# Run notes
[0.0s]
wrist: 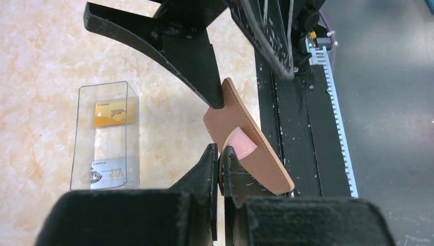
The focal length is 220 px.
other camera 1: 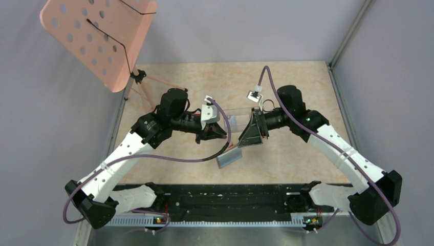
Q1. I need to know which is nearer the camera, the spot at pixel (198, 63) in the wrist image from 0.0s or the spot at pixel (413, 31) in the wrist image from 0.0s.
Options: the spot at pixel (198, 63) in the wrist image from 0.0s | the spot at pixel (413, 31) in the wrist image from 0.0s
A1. the spot at pixel (198, 63) in the wrist image from 0.0s

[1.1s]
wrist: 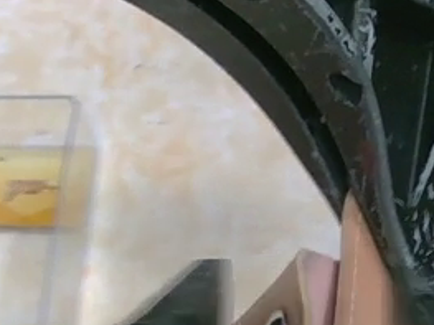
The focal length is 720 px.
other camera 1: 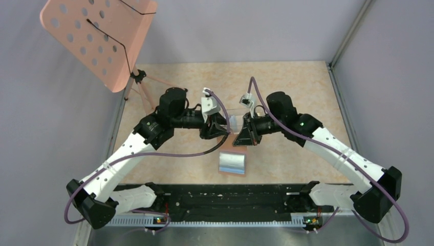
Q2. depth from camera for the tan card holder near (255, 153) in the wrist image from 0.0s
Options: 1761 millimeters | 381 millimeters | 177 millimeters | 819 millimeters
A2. 177 millimeters

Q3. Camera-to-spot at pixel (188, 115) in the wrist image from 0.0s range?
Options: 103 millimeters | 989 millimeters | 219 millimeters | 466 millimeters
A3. 466 millimeters

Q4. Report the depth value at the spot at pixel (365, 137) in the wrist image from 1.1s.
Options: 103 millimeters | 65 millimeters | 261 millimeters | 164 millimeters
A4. 164 millimeters

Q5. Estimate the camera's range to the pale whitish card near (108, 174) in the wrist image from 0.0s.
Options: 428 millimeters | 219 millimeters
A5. 428 millimeters

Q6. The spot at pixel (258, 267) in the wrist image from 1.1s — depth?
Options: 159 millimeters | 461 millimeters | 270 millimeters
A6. 461 millimeters

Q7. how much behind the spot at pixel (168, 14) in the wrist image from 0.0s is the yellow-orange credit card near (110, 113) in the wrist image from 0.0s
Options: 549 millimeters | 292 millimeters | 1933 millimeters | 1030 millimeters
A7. 292 millimeters

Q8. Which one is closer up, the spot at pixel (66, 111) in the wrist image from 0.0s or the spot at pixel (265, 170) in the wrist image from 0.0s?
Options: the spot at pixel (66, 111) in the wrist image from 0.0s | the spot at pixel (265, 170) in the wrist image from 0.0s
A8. the spot at pixel (265, 170) in the wrist image from 0.0s

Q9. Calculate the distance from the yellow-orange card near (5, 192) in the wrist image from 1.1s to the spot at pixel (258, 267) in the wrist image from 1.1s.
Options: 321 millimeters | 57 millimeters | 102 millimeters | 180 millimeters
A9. 180 millimeters

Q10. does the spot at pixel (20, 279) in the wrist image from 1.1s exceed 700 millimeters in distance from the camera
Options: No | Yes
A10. No

